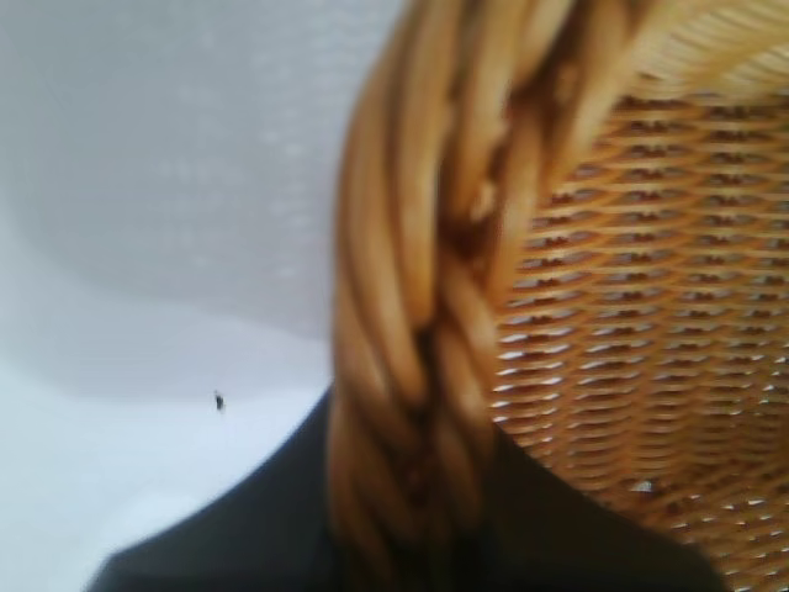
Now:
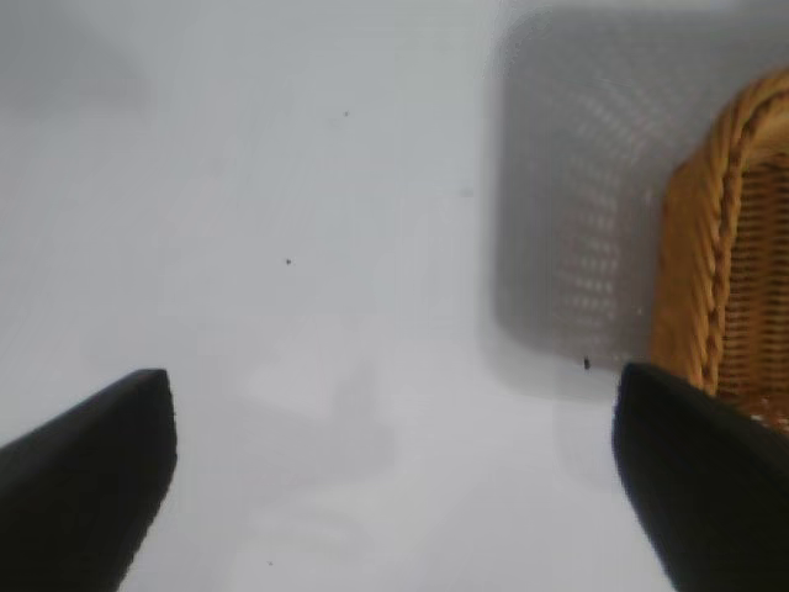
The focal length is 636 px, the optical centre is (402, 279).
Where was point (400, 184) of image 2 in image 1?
out of view
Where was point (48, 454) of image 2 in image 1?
on the gripper
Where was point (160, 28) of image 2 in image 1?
out of view
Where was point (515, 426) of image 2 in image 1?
[86, 504]
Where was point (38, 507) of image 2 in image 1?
on the gripper
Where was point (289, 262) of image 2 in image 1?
out of view
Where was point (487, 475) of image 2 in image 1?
[46, 572]
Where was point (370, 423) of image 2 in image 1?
out of view
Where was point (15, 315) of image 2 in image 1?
out of view
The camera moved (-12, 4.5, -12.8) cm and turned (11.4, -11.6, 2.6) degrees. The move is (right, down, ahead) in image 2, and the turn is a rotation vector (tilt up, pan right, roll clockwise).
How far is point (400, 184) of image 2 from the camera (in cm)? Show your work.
Match in image 1: out of view, so can't triangulate
Estimated depth ≈ 31.7 cm
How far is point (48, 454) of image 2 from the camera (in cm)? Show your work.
Match in image 1: it moves with the camera, so can't triangulate
Estimated depth ≈ 8.6 cm
